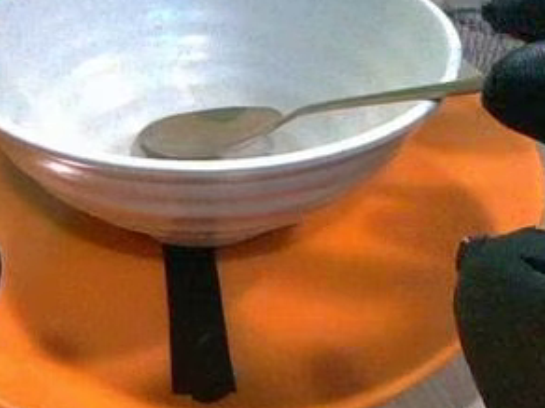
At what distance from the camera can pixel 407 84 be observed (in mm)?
241

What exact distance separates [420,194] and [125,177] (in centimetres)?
12.2

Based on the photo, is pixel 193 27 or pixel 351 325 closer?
pixel 351 325

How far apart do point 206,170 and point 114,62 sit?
13.4cm

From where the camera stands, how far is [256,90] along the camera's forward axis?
29.5 centimetres

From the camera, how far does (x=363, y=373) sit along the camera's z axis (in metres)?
0.205

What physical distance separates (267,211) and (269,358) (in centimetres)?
4.2

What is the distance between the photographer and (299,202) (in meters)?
0.199

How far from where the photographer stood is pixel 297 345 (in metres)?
0.215

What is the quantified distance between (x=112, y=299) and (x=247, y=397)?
5.4cm

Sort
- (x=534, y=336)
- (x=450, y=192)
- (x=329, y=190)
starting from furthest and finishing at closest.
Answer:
(x=450, y=192) → (x=329, y=190) → (x=534, y=336)

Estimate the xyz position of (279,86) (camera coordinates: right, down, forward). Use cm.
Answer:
(0.2, -4.4, 29.1)

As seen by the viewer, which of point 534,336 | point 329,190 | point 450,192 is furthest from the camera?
point 450,192

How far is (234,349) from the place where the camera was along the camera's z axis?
0.699 feet

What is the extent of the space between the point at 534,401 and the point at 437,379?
0.129 meters

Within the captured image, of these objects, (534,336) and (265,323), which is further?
(265,323)

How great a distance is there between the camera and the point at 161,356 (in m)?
0.210

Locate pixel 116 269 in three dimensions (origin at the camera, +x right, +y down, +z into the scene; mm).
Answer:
(-49, 21, 235)

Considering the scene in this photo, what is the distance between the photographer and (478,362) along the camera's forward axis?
0.099 meters

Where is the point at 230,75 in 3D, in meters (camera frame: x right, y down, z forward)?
(-0.017, -0.050, 0.301)

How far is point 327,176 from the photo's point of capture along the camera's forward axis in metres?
0.191

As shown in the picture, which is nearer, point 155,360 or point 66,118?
point 155,360
